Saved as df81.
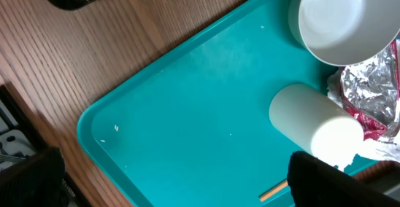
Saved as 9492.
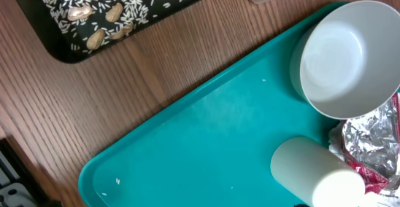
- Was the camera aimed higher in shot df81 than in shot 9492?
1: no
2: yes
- 1
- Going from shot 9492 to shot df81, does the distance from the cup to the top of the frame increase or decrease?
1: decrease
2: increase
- 1
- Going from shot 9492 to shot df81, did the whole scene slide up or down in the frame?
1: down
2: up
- 2
